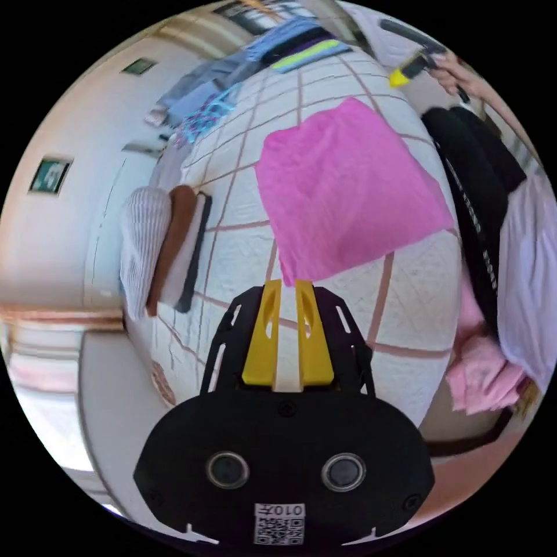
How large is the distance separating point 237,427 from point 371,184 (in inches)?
12.78

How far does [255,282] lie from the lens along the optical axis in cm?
34.4

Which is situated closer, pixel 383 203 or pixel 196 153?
pixel 383 203

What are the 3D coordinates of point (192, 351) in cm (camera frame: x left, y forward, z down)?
(29.7, 47.5, 22.3)

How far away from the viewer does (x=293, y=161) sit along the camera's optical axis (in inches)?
11.66

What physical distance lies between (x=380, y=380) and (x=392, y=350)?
0.183ft

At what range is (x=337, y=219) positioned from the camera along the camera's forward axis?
0.850ft

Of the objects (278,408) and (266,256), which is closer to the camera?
(278,408)

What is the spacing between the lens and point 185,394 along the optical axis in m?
0.52

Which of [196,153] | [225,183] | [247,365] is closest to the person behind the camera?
[247,365]

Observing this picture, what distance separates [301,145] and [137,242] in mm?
451

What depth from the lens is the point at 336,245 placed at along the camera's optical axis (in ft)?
0.83

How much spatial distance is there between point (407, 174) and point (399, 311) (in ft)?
0.74

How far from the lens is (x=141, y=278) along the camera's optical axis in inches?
12.35

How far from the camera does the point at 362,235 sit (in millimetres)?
231

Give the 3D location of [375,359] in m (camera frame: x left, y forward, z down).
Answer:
(-0.149, 0.216, 0.117)

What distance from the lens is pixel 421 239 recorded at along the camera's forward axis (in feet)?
0.62

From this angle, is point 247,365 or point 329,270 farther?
point 329,270

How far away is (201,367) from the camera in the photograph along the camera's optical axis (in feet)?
1.48

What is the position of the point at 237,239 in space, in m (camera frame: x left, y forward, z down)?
(0.106, 0.383, -0.110)

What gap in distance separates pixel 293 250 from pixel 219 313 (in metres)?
0.25

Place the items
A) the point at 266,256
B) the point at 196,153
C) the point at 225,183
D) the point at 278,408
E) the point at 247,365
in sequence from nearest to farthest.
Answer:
the point at 278,408 → the point at 247,365 → the point at 266,256 → the point at 225,183 → the point at 196,153

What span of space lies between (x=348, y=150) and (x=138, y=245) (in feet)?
1.69
